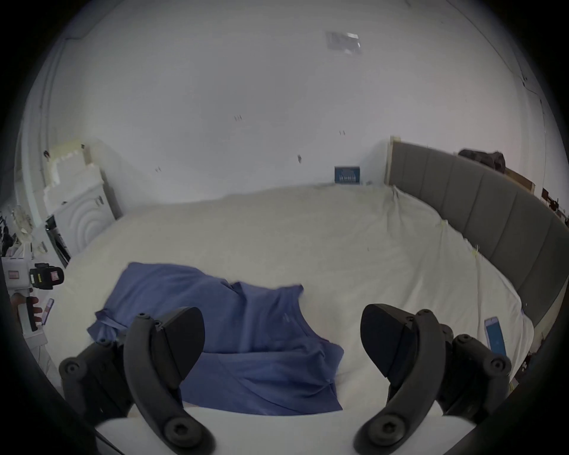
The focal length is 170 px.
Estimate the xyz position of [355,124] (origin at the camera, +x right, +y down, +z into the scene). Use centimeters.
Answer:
(43.0, -62.9, 84.7)

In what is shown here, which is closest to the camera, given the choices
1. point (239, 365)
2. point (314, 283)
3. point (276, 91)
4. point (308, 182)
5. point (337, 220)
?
point (239, 365)

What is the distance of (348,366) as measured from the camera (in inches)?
8.53

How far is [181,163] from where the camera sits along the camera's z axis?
36.36 inches

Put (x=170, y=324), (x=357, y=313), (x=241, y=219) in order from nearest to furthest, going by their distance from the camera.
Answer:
1. (x=170, y=324)
2. (x=357, y=313)
3. (x=241, y=219)

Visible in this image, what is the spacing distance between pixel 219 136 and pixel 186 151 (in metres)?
0.245

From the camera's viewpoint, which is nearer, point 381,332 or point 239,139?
point 381,332

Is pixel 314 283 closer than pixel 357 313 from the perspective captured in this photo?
No

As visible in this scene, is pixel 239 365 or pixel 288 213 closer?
pixel 239 365

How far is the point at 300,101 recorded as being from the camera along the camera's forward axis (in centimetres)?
77.9

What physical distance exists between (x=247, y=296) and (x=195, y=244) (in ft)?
1.125

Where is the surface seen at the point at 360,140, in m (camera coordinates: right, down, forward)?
(0.477, -0.549, 0.896)

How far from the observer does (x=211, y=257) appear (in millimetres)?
487

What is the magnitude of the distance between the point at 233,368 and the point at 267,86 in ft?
3.809

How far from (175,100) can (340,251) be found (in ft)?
4.026

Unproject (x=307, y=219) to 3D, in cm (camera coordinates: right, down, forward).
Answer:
(8.8, -3.3, 63.8)

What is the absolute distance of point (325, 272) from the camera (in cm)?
41.2

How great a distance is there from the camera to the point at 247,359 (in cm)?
24.0

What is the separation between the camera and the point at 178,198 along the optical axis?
1039 millimetres

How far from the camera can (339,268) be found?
0.415 meters

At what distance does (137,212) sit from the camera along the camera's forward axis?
0.942 metres

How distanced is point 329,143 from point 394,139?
422mm

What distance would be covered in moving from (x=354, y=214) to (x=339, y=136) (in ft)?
1.836
